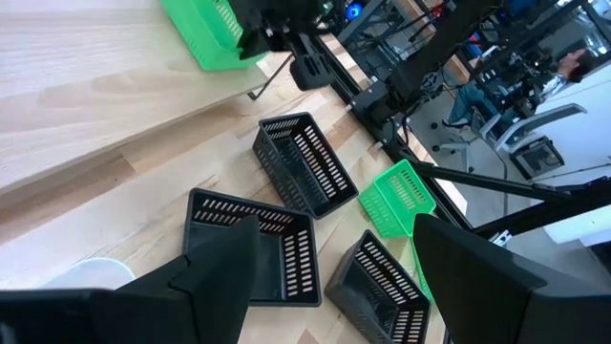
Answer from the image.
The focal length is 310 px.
**How much farther forward along the gripper's axis is the plank near (x=102, y=76) than the fingertips?
A: 0.236 metres
B: 0.066 metres
C: 0.035 metres
D: 0.125 metres**
A

**gap between jaw tips and the black slotted basket near (x=372, y=290)?
A: 0.413 metres
B: 0.294 metres**
A

**how far sideways is the plank near (x=102, y=76) from the tool tip
A: left 0.224 metres
B: right 0.224 metres**
A

